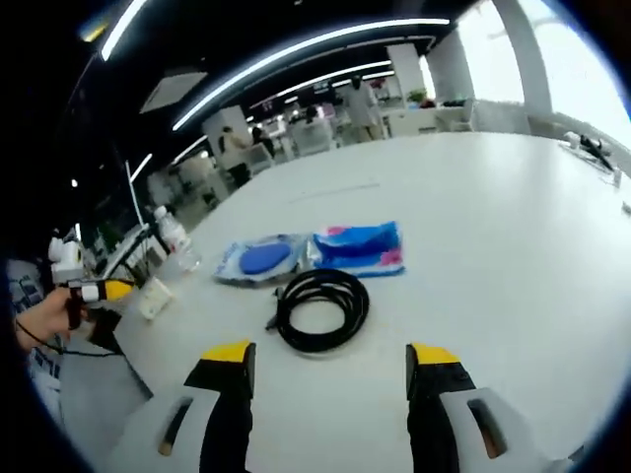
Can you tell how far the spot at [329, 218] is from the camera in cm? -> 42.3 centimetres
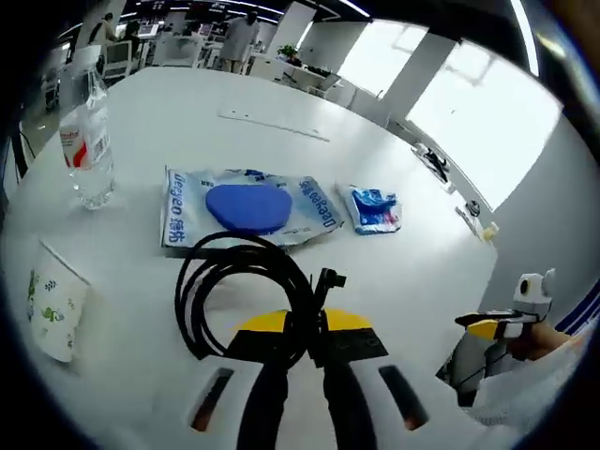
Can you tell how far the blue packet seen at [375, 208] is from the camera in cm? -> 33.9 centimetres
